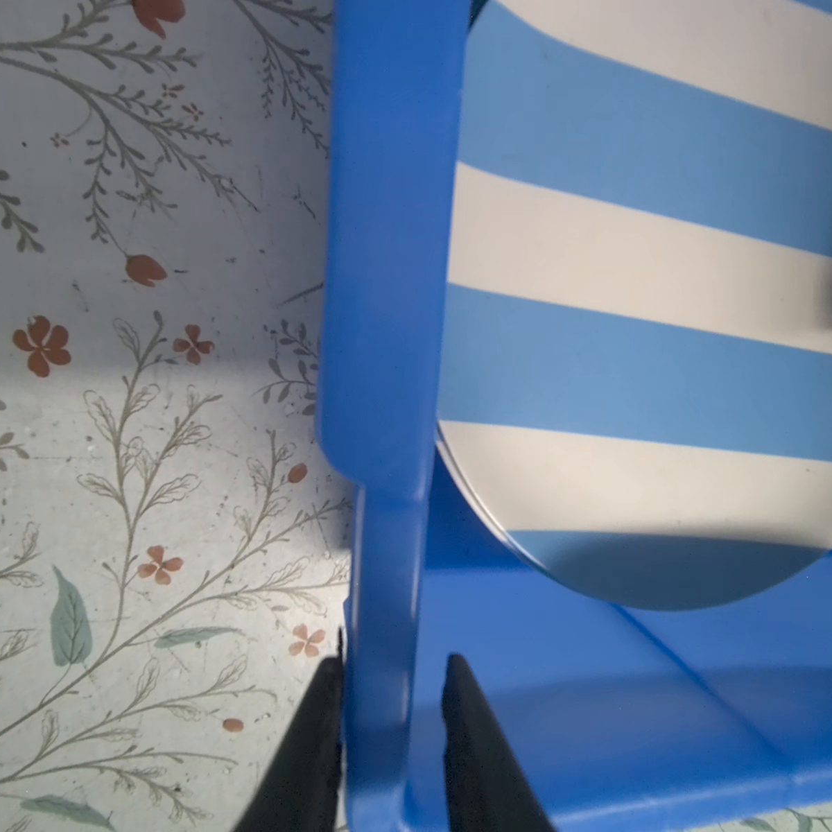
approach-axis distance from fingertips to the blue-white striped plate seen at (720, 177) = 0.094 m
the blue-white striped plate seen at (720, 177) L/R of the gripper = right
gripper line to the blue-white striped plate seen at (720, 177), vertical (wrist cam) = up: 0.085 m
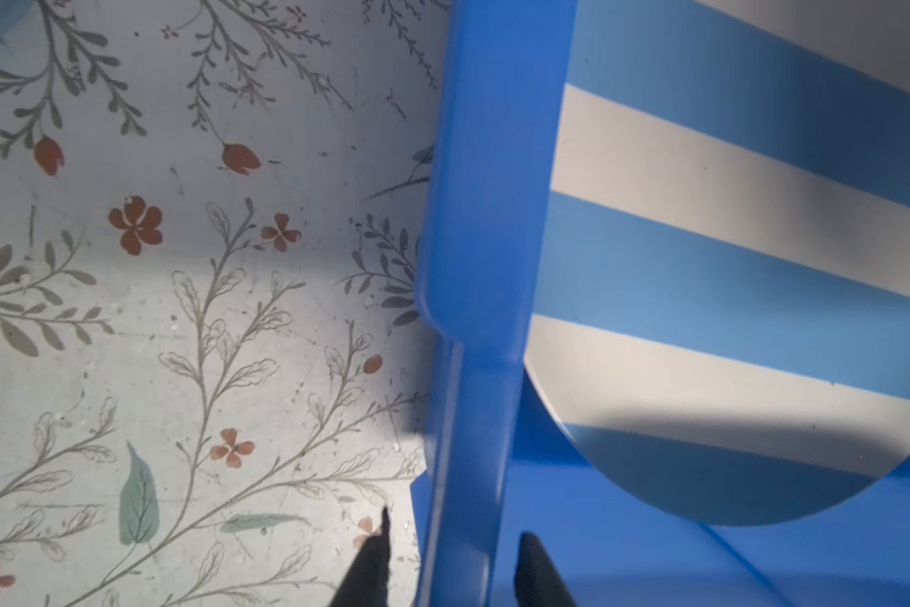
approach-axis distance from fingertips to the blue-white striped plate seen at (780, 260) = 0.081 m
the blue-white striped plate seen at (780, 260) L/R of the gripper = right
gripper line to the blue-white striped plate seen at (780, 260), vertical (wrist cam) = up: 0.028 m
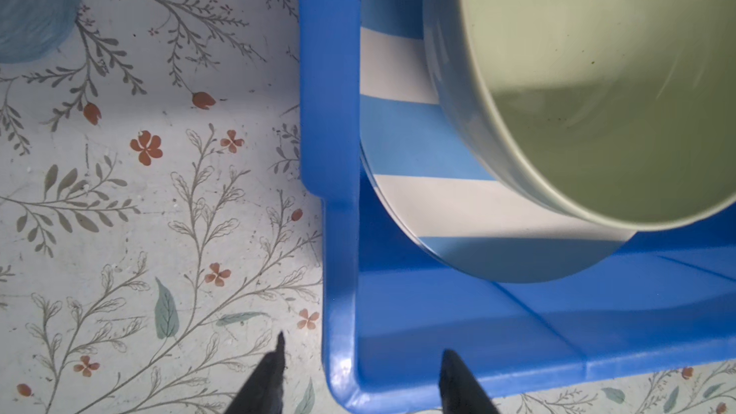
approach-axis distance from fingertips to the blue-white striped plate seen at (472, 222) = 0.087 m
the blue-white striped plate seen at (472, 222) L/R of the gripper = right
